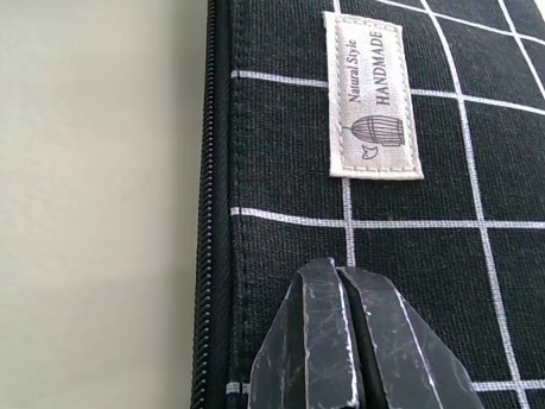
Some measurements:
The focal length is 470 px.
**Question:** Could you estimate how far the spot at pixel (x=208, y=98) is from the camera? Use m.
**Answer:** Roughly 0.118 m from the viewpoint.

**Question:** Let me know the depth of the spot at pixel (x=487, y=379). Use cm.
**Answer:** Approximately 9.3 cm.

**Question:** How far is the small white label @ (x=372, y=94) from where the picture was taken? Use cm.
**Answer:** I'd estimate 12.3 cm.

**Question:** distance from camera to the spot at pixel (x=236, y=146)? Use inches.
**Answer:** Estimated at 4.3 in.

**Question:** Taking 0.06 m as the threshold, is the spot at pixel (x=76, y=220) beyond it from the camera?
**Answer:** yes

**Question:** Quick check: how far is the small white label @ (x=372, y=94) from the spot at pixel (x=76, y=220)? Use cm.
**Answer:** They're about 7.9 cm apart.

